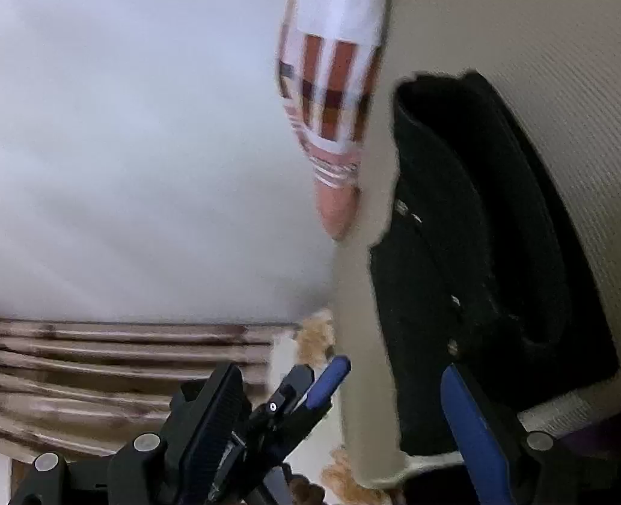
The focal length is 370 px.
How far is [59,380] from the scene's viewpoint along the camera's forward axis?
135.4 centimetres

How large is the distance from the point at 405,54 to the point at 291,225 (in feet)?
2.437

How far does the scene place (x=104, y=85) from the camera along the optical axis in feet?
2.244

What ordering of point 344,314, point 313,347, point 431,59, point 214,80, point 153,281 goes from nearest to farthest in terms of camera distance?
point 431,59
point 214,80
point 344,314
point 313,347
point 153,281

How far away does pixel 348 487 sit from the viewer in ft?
2.666

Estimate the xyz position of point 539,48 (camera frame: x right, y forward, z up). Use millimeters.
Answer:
(120, 149, 114)

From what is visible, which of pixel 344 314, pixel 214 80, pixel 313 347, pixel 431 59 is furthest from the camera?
pixel 313 347

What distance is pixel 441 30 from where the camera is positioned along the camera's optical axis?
275mm

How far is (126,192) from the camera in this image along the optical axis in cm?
94.5

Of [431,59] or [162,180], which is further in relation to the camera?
[162,180]

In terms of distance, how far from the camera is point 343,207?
72.2cm

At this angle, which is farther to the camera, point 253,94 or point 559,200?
point 253,94

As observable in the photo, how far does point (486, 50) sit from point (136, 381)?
1551 millimetres

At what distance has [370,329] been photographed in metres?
0.615

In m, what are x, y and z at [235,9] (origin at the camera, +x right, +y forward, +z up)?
(-0.152, 0.589, 0.467)

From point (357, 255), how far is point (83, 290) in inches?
46.57

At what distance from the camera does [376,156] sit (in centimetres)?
52.7

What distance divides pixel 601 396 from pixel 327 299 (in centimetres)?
130.8

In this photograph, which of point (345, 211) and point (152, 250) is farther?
point (152, 250)

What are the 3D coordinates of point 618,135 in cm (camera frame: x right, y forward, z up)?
(12.4, 10.7, 5.1)

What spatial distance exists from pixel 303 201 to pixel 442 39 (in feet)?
2.461

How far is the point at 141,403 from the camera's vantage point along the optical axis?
1281 millimetres

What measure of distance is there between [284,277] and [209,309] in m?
0.384
